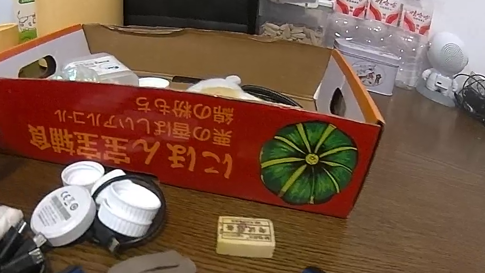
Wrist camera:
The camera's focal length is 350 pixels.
To drag a cursor across this photo from the translucent strip to the round white charger, which way would you move the mouse, left or right? Return JSON.

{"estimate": "left"}

In the picture, is moving to the round white charger from the centre a move away from or towards the right edge? Return JSON.

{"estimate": "away from"}

